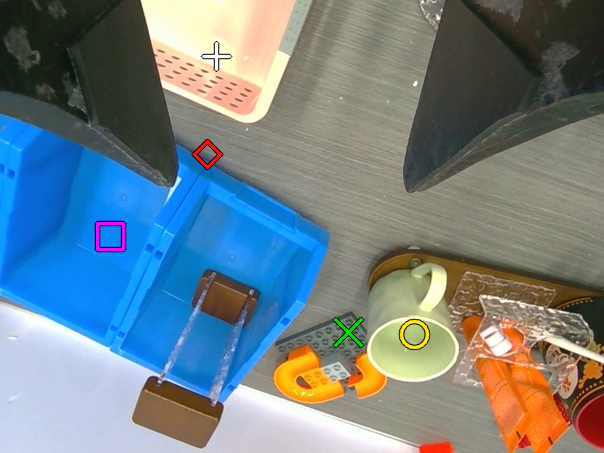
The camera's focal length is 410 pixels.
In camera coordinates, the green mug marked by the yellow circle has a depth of 46.3 cm.
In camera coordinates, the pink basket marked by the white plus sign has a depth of 39.0 cm.
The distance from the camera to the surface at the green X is 54.9 cm.
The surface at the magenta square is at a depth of 52.2 cm.
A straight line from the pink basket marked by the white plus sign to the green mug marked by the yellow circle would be 36.2 cm long.
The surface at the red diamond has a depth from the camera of 45.0 cm.
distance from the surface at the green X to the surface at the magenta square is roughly 33.9 cm
